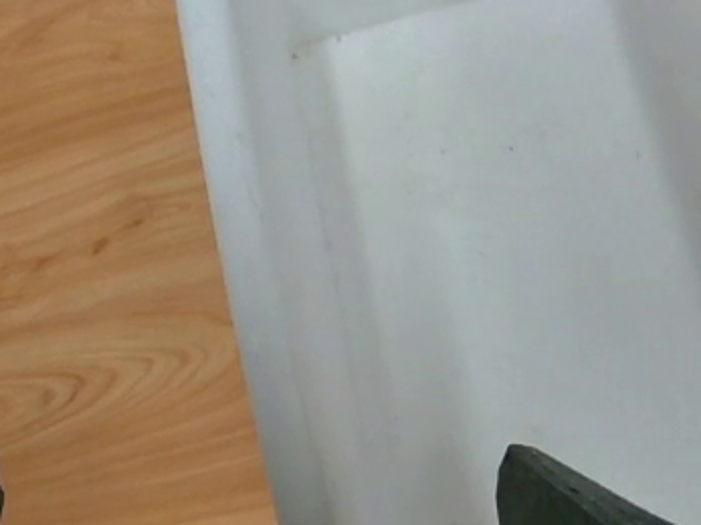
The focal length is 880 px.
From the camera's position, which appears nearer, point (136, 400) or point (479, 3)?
point (479, 3)

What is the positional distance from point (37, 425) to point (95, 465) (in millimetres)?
37

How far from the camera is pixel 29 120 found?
0.445 m

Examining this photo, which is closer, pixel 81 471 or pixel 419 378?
pixel 419 378

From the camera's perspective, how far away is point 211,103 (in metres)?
0.138

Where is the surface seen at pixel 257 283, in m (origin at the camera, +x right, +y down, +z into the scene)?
(-0.014, 0.003, 0.134)

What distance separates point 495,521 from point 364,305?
5.2 cm

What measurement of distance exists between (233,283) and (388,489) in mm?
65

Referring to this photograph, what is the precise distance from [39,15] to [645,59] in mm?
360

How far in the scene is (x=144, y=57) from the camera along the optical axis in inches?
17.47

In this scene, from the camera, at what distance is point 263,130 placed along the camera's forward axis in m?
0.152

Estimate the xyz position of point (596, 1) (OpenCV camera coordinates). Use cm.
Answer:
(5.1, -5.4, 19.6)

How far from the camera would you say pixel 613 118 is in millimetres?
190

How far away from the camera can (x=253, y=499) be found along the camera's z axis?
38.2 cm

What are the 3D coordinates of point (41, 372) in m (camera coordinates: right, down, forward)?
(-0.151, 0.054, 0.411)

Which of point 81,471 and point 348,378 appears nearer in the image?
point 348,378

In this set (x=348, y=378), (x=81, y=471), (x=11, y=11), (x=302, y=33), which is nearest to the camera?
(x=348, y=378)

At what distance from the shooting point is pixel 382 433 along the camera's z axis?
17.9 centimetres

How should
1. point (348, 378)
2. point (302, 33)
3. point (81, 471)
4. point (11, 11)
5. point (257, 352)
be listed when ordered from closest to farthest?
point (257, 352) < point (348, 378) < point (302, 33) < point (81, 471) < point (11, 11)

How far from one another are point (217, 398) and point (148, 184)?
0.367ft

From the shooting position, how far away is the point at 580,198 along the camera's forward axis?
18.7 centimetres

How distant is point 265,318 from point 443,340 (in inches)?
2.38

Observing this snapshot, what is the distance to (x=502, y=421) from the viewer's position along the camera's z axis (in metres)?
0.178
